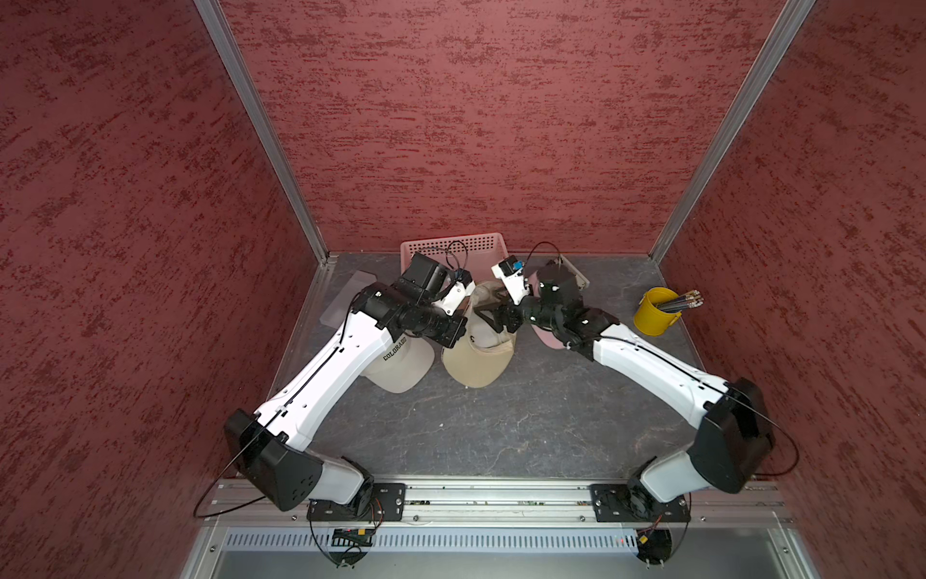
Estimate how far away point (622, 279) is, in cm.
117.5
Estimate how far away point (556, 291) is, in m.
0.60
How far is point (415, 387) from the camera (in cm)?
91.6
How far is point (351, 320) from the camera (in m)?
0.49
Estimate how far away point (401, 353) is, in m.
0.94
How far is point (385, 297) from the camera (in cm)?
50.9
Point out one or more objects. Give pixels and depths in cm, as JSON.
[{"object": "yellow pencil cup", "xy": [652, 320], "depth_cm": 97.4}]
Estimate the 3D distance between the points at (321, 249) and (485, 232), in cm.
58.1
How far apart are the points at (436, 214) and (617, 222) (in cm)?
60.3
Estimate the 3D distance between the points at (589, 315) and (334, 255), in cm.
96.4
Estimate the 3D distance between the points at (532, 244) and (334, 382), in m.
0.93
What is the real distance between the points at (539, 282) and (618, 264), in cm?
70.8
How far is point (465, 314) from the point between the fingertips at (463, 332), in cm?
4.2
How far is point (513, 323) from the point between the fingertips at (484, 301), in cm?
10.7
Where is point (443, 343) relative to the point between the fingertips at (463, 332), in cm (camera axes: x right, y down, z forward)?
-3.4, 0.6, -10.2
